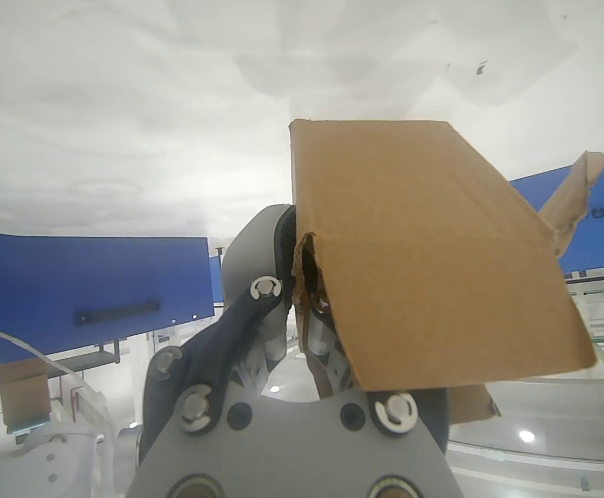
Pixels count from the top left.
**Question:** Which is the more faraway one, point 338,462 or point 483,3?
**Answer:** Point 483,3

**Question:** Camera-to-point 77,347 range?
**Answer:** 434 mm

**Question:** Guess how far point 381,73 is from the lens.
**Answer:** 140 mm

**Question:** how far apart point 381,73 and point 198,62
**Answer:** 97 mm

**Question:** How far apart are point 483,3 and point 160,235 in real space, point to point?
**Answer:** 513 mm

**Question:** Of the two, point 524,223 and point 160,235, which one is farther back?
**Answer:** Point 160,235

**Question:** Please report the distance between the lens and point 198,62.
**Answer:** 114 mm

